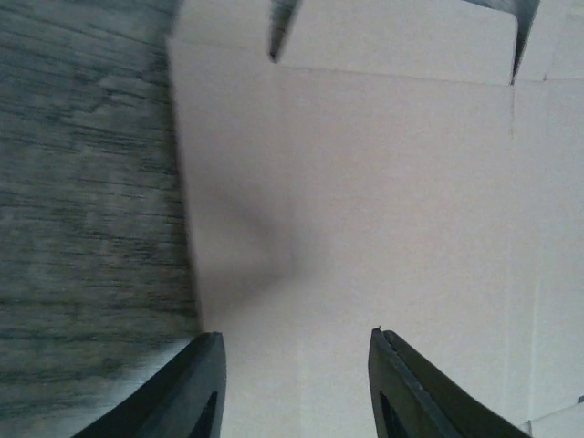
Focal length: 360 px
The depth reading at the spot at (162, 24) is 9.1 cm.
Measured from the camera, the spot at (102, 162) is 8.8 cm away.
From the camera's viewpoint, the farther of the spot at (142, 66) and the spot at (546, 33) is the spot at (546, 33).
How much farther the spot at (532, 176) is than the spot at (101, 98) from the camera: 8.4 cm.
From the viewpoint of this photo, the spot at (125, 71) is 8.8 cm away.
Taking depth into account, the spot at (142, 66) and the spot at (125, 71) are 0.5 cm apart.
